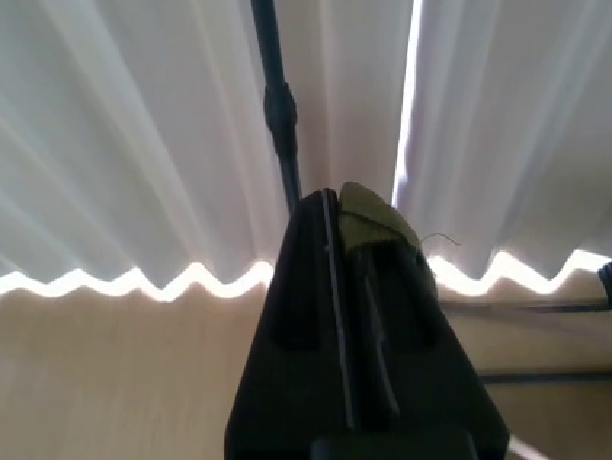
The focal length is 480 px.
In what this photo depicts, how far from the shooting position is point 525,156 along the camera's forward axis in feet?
2.710

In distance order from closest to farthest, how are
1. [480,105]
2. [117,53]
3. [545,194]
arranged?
[117,53]
[480,105]
[545,194]

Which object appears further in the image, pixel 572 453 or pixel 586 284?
pixel 586 284

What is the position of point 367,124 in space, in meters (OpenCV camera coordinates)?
(0.098, -0.172, 0.772)

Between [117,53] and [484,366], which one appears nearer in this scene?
[117,53]

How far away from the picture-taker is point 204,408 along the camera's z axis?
1.162 meters

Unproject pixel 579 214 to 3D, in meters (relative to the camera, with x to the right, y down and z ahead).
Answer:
(0.562, -0.032, 0.983)

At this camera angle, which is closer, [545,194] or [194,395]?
[545,194]

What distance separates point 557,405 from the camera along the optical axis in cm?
108.2

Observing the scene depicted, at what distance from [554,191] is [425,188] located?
0.885ft

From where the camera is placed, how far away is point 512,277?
1.232 m

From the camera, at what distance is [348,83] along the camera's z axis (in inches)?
28.27

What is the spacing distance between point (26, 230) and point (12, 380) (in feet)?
1.454

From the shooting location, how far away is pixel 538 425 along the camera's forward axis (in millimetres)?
1066

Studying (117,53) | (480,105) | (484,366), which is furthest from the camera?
(484,366)

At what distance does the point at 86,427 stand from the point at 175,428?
228mm

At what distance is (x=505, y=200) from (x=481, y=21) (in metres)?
0.416

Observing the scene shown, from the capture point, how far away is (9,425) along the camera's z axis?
1191 mm

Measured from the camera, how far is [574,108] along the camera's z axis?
76.1 centimetres

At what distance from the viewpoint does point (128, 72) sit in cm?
64.4

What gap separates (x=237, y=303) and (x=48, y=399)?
0.538 meters

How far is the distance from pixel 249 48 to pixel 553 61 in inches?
16.51

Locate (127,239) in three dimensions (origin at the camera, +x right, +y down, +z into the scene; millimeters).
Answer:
(-414, 20, 1098)
